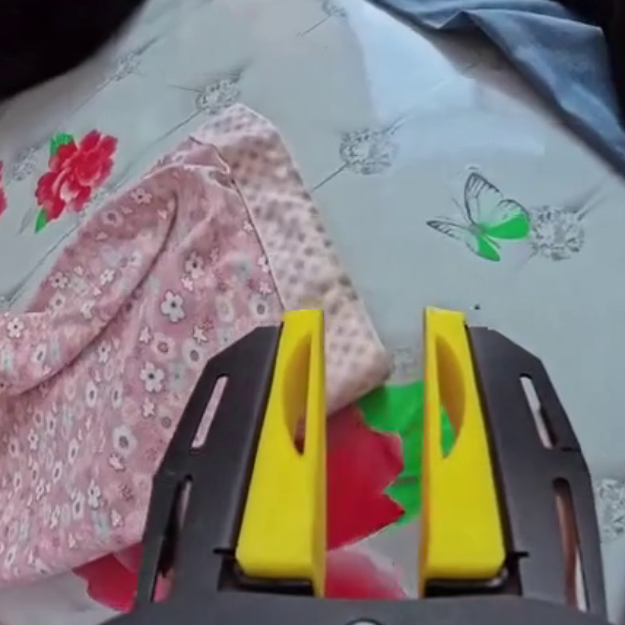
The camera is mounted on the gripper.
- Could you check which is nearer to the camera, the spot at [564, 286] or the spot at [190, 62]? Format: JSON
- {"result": "spot at [564, 286]"}
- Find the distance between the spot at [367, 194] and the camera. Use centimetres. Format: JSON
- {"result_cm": 20.1}
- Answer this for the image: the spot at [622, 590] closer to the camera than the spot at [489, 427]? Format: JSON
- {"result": false}
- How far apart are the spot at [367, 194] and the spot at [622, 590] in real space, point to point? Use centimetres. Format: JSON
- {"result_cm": 23.1}
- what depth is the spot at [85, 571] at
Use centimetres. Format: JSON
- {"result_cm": 18.5}
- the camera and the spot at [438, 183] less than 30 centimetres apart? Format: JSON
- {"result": true}
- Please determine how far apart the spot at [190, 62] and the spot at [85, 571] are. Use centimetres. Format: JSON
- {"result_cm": 33.3}
